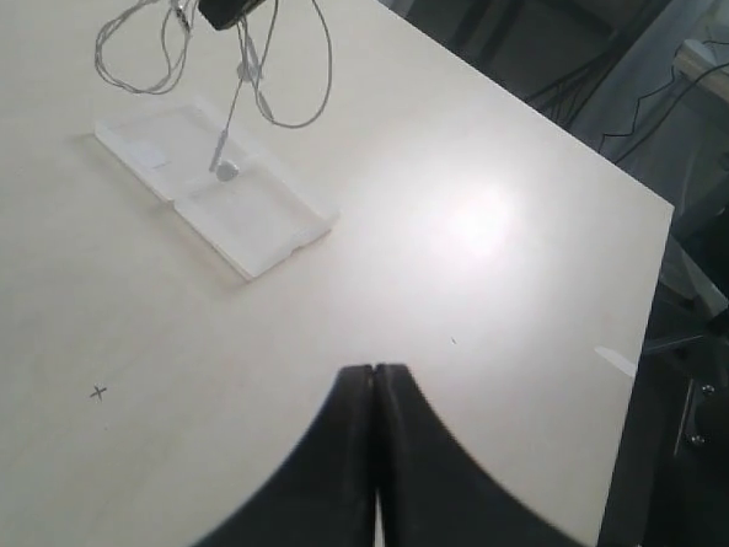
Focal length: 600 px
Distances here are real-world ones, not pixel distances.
spatial distance the spot at pixel <49, 132> to the spot at pixel <671, 252>: 1974 millimetres
true distance the spot at pixel <532, 250> to the spot at pixel <132, 419>: 426 millimetres
distance from the spot at pixel <225, 101> to the spot at pixel <723, 318>: 1641 millimetres
the spot at pixel <49, 132> range from camera: 468 millimetres
